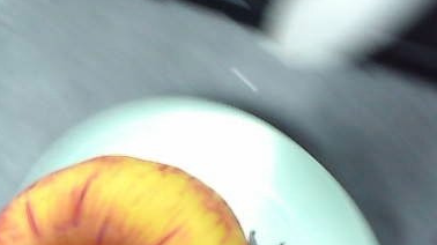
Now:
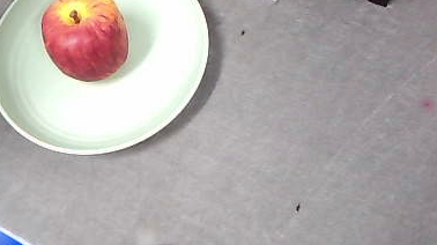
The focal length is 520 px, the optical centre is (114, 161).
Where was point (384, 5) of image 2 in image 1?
out of view
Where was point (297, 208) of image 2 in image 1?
out of view
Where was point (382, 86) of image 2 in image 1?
out of view
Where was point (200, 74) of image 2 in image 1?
out of view
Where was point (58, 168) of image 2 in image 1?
out of view
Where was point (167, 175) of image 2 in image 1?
out of view
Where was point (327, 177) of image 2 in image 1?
out of view
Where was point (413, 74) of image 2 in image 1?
out of view
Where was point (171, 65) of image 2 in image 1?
out of view
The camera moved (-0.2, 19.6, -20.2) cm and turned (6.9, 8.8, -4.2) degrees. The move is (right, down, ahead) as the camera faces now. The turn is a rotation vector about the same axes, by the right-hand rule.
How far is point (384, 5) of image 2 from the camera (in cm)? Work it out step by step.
Match in image 1: out of view, so can't triangulate
Depth by eye ≈ 44.9 cm
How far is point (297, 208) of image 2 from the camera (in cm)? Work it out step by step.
Match in image 1: out of view, so can't triangulate
Depth by eye ≈ 40.9 cm
